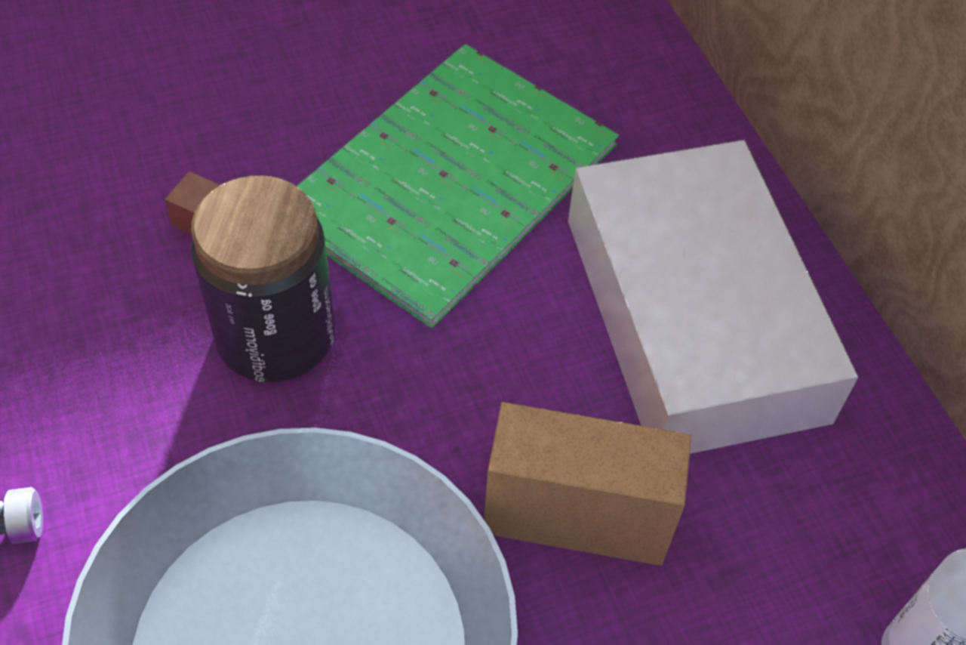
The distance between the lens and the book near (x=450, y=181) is 88 cm.
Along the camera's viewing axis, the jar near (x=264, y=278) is 70 cm out.
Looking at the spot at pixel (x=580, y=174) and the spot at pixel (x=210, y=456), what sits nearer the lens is the spot at pixel (x=210, y=456).
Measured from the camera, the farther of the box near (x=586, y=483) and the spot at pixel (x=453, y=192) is the spot at pixel (x=453, y=192).
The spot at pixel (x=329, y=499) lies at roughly 75 cm from the camera.
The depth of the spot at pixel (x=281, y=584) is 72 cm.
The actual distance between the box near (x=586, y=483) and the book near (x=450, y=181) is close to 29 cm.
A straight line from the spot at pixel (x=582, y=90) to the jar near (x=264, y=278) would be 35 cm long.
